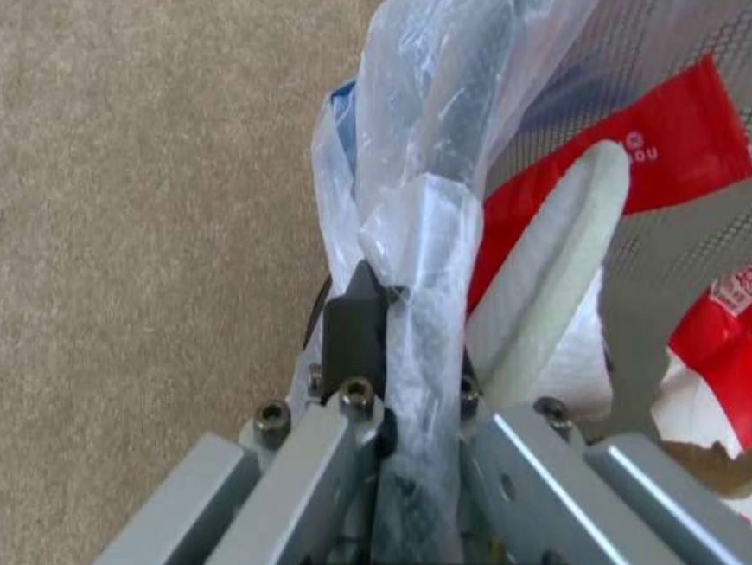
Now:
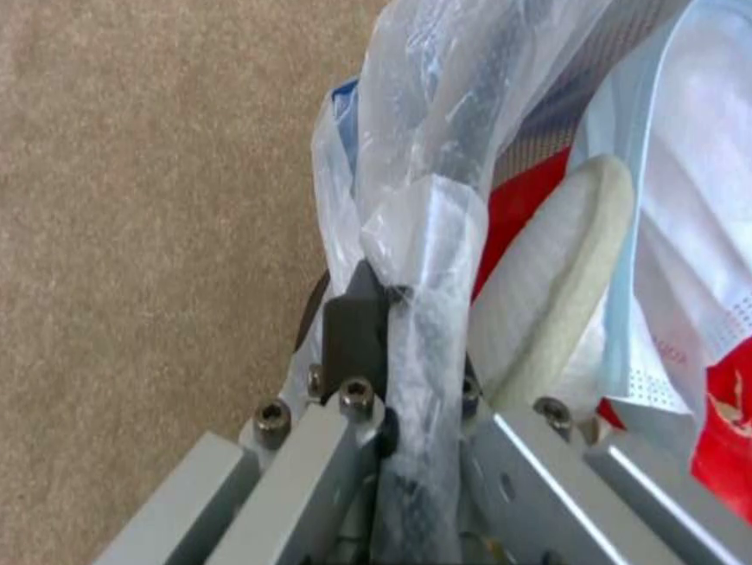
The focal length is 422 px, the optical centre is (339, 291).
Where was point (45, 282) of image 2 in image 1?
[47, 310]
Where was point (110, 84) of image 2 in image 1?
[97, 105]
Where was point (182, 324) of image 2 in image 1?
[183, 334]
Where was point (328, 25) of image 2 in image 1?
[310, 14]
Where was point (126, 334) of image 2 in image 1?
[129, 351]
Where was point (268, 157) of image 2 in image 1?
[258, 157]
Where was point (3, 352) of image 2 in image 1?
[11, 383]
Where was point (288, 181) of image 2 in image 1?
[279, 178]
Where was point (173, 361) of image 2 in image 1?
[176, 372]
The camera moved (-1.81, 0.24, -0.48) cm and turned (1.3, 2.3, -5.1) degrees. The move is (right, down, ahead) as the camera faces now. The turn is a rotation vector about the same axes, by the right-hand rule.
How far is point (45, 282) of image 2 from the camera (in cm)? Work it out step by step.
Match in image 1: (47, 310)
Lens distortion: small
Corrected for the turn = (47, 310) rotated by (-1.3, -2.3, 5.1) degrees = (20, 293)
Parallax in x = 20 − 45 = -25 px
Pixels from centre = 20 − 339 = -319 px
Depth = (focal length × move right − pixels from centre × move ahead) ÷ parallax = (422 × (-1.81) − (-319) × (-0.48)) ÷ (-25) = (-763.82 − 153.12) ÷ (-25) = -916.94 ÷ (-25) = 36.7 cm
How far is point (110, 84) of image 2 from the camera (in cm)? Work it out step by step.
Match in image 1: (97, 105)
Lens distortion: small, but non-square pixels can throw off triangulation
Estimated depth ≈ 41.7 cm
